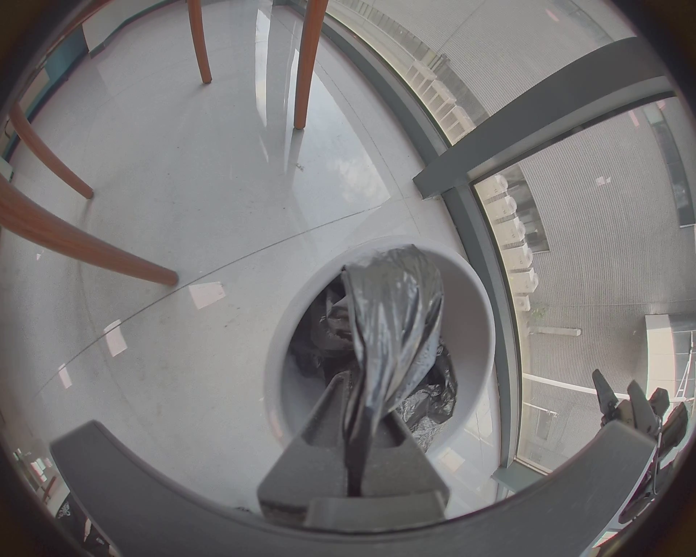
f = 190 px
Which one is more in the foreground, the surface at column 243, row 399 or the surface at column 460, row 276?
surface at column 460, row 276
i need the depth for the surface at column 467, row 218
[inches]
17.3
Estimate the true distance between the surface at column 225, row 382 and the surface at column 497, row 312. [inches]
27.6
Which of these two is further from the camera: the surface at column 482, row 384, the surface at column 225, row 382?
surface at column 225, row 382
